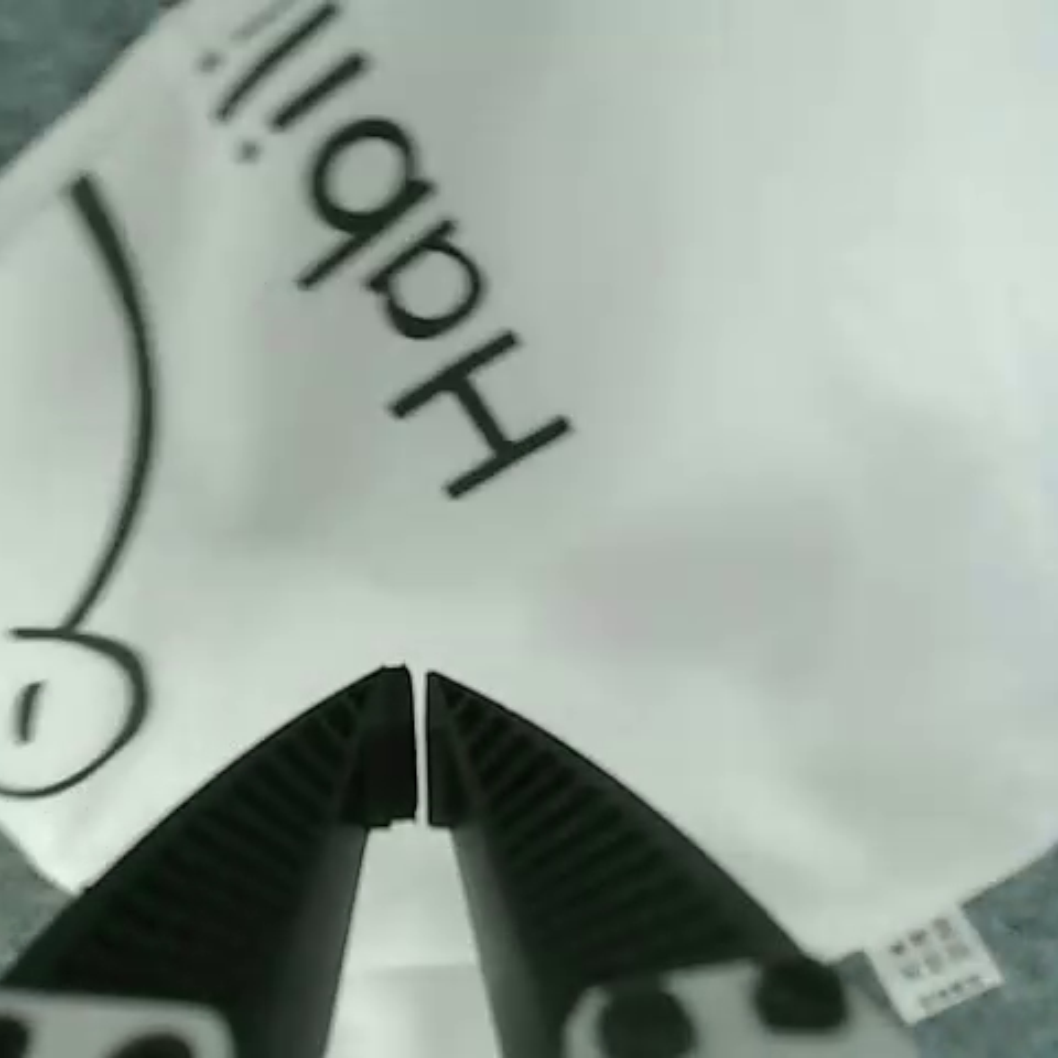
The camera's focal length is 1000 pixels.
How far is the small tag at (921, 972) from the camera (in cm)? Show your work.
True span ≈ 1.9 cm
Endpoints: (884, 990), (984, 944)
Span in the image = √((984 − 884)² + (990 − 944)²) = 110 px
Depth = focal length × true span ÷ span in the image = 1000 × 1.9 ÷ 110 = 17.3 cm
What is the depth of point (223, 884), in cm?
9.3
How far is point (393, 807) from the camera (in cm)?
12.4
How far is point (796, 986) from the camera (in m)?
0.075
